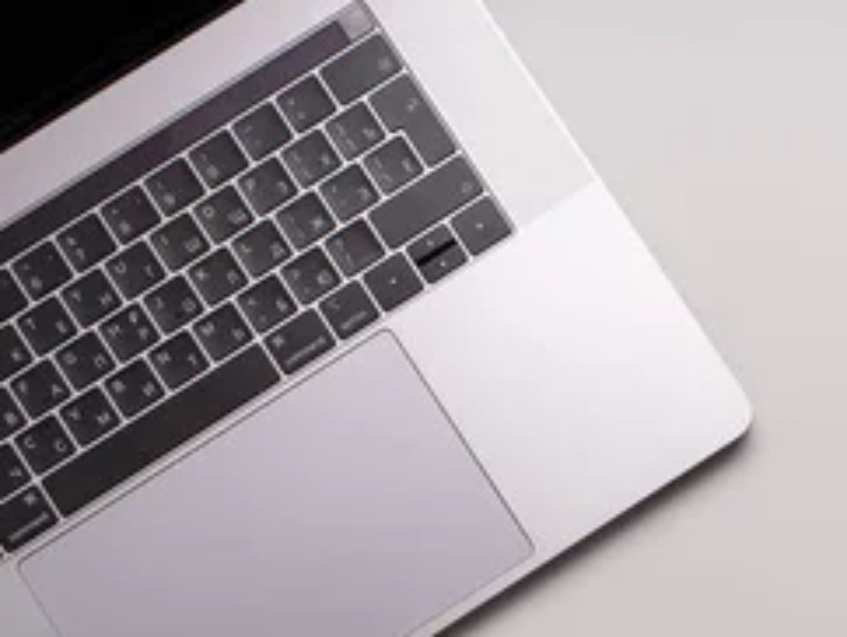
Query: Give me the depth of the keyboard key located at 162,432. (in centimetres) Leave out the unit.
Result: 107.0
Query: Camera-to-laptop keyboard located at 117,320 range? (in centimetres) Leave out the unit.
Result: 107.1
Query: From the camera's point of view, is the point at 8,365 more than 44cm away? Reply YES or NO.
Result: YES
Query: The keyboard key located at 162,432 from the point at 155,435, distance? (in centimetres) Leave out the unit.
Result: 0.3
